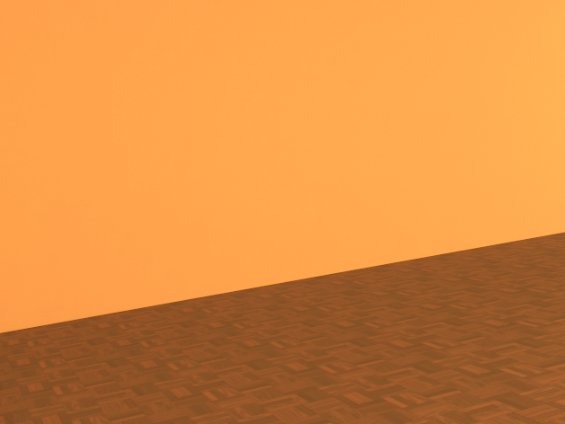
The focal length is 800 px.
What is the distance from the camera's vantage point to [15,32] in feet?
12.5

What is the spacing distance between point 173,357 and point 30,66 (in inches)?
66.9

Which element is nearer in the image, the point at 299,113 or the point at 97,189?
the point at 97,189

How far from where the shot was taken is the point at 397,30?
469 cm

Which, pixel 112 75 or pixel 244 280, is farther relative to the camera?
pixel 244 280

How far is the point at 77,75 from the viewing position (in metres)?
3.94

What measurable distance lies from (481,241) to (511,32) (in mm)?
1317

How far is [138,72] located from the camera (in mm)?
4072

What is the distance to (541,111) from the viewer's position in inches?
202

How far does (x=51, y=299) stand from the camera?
3.94m

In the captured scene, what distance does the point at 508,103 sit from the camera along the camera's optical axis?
5040 millimetres

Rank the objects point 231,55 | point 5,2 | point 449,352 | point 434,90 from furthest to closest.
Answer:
1. point 434,90
2. point 231,55
3. point 5,2
4. point 449,352

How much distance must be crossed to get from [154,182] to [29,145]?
2.17 feet

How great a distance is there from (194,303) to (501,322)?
162cm

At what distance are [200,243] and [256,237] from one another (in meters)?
0.32

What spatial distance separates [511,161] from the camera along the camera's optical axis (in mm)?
5059

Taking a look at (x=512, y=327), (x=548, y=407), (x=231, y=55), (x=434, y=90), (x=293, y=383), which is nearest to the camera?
(x=548, y=407)

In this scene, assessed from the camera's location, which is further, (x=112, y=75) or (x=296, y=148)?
(x=296, y=148)

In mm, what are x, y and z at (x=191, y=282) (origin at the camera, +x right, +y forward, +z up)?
(-482, 4233, -373)

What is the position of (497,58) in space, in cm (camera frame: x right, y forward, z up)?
(133, 499, 95)

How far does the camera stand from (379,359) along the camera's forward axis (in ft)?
9.14

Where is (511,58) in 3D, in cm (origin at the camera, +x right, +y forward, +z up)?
(143, 504, 96)

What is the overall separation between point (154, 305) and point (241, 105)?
46.0 inches
